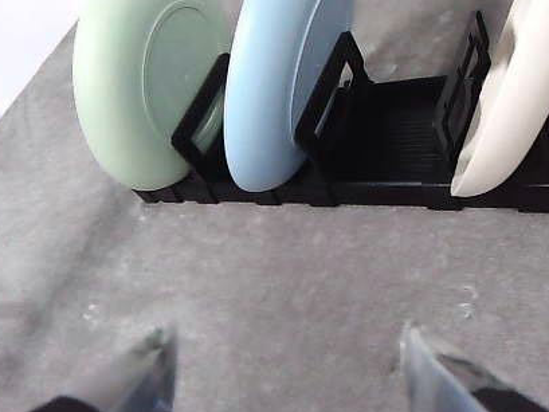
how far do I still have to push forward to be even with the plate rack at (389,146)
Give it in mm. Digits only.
338
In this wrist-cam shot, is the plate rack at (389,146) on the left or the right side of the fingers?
right
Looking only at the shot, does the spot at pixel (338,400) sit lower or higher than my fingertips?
lower
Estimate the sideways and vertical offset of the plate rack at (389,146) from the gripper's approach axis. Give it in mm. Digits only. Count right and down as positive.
75, 40
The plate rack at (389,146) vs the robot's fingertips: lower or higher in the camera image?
higher
